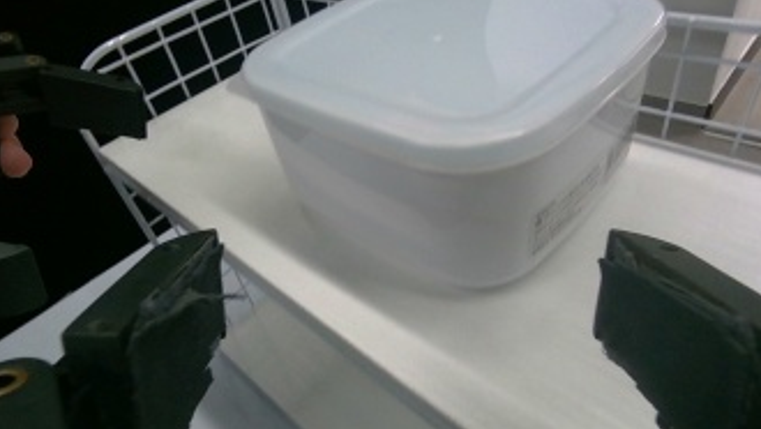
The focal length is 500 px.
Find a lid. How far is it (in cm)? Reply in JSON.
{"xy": [460, 63], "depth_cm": 15.6}
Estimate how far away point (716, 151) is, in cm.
145.0
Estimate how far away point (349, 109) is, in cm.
14.7
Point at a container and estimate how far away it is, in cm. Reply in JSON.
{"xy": [446, 93], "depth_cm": 14.5}
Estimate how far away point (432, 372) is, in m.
0.148
